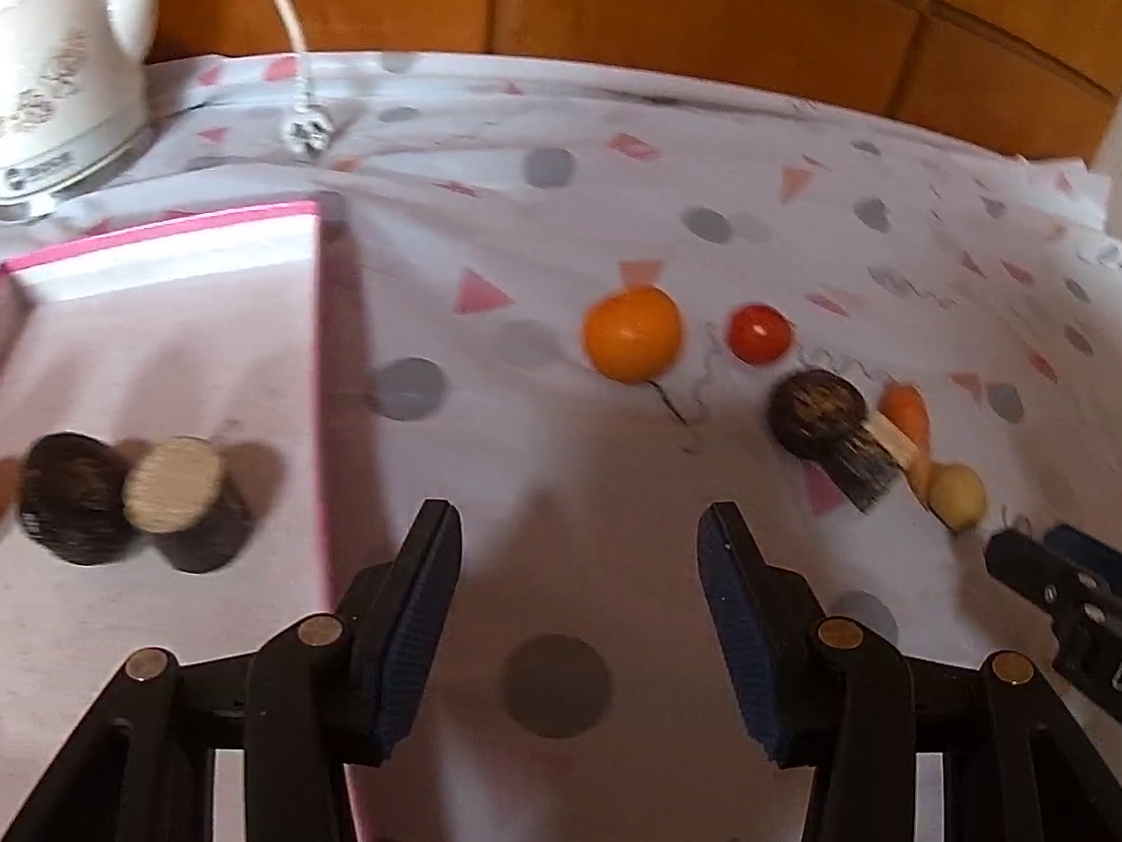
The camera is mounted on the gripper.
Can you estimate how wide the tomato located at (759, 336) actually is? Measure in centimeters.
2.9 cm

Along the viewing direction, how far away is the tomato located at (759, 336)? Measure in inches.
10.2 in

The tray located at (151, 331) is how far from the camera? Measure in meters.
0.219 m

